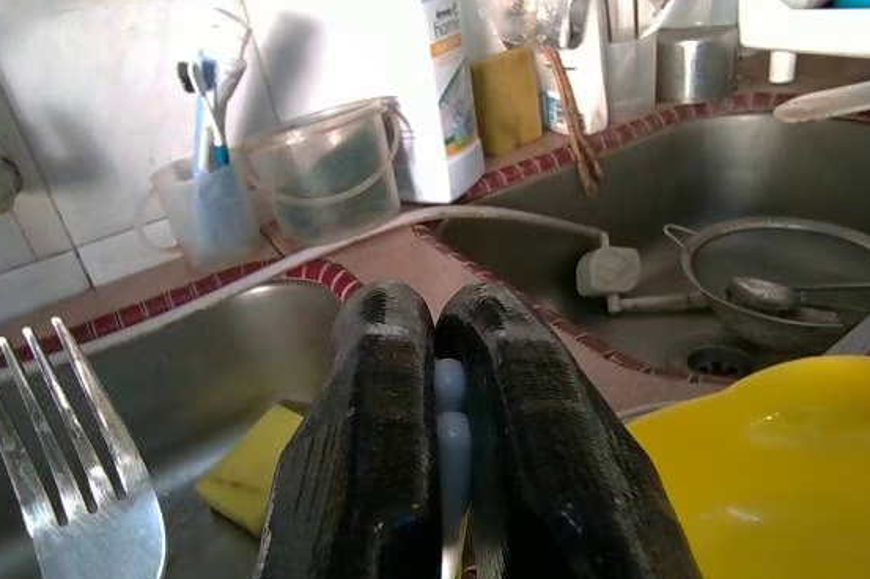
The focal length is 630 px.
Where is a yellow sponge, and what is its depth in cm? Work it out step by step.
Pixel: (236, 485)
Endpoints: (225, 516), (262, 416)
Apparent size = √((262 - 225)² + (516 - 416)²) = 107 px
True size ≈ 8.3 cm
Depth = focal length · true size / apparent size = 630 · 8.3 / 107 = 48.9 cm
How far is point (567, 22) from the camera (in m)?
0.55
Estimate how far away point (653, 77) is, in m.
0.65
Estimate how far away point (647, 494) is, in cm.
6.1
